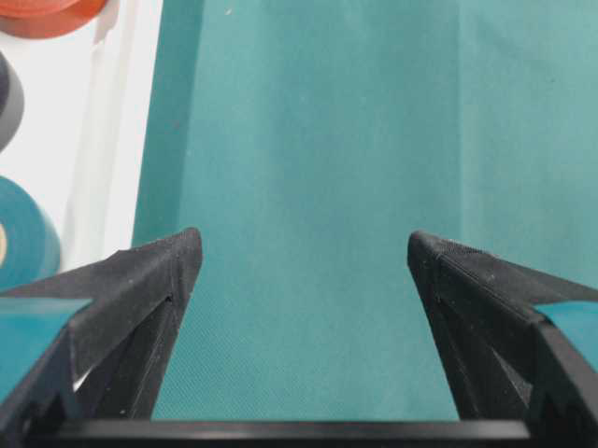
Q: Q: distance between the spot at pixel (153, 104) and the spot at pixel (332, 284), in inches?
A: 5.0 in
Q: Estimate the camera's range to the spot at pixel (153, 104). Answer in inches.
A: 11.8 in
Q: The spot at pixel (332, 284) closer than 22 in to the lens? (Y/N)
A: Y
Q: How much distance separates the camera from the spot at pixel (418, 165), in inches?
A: 11.9 in
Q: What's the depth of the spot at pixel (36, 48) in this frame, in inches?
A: 12.0 in
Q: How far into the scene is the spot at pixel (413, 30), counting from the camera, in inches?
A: 12.7 in
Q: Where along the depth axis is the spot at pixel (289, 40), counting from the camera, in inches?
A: 12.4 in
